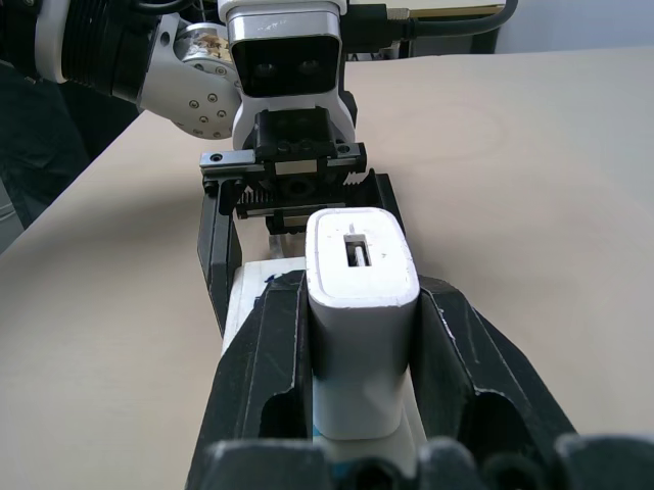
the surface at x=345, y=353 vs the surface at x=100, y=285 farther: The surface at x=100, y=285.
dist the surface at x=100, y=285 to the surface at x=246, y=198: 10.7 cm.
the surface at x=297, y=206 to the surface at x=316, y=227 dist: 9.8 cm.
